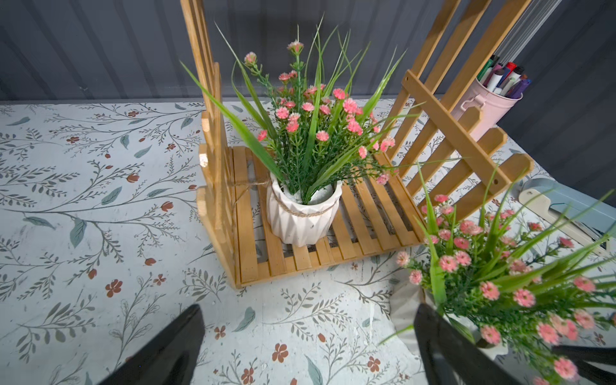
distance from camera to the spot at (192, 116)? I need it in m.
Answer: Maybe 0.412 m.
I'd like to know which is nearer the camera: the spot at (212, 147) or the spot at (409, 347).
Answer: Pretty sure it's the spot at (212, 147).
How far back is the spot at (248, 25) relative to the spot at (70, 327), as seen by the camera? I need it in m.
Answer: The gap is 0.187 m.
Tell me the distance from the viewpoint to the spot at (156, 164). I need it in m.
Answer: It's roughly 0.339 m from the lens.
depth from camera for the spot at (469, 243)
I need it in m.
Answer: Roughly 0.170 m from the viewpoint.
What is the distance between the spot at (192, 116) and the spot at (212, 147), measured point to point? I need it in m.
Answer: approx 0.299 m
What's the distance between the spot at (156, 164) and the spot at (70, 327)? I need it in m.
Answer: The distance is about 0.208 m.
